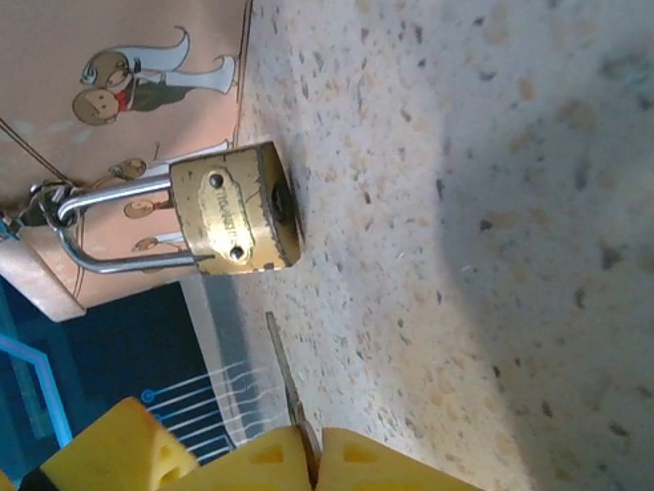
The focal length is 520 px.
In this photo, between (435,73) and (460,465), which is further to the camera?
(460,465)

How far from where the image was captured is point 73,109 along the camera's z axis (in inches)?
4.77

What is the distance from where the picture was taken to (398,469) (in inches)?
2.91

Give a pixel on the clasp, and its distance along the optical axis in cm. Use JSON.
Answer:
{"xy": [20, 217], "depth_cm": 14.9}

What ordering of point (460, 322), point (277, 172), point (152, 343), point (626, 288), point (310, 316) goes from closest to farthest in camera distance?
point (626, 288), point (460, 322), point (277, 172), point (310, 316), point (152, 343)

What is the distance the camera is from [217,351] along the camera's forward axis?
45.9cm

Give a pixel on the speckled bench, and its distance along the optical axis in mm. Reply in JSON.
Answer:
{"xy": [519, 206], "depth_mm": 56}

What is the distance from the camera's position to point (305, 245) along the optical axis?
12.8 cm

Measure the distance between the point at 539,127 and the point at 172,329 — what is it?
75.2 cm

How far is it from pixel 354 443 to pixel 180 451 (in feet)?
0.343

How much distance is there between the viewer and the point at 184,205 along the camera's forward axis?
12.5 centimetres

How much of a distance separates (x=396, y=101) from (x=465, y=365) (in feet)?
0.125

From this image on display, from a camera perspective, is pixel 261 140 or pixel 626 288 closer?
pixel 626 288

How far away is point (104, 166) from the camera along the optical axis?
143 mm

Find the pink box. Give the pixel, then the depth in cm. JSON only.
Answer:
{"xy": [40, 60], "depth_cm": 10.8}

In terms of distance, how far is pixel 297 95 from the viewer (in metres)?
0.105

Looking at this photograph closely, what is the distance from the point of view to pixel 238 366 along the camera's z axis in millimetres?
337

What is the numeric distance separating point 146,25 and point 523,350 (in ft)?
0.325

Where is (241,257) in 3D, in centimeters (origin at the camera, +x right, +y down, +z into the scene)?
(-2.1, 0.3, 12.5)

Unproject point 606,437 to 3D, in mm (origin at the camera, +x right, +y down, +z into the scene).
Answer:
(28, 19, 52)
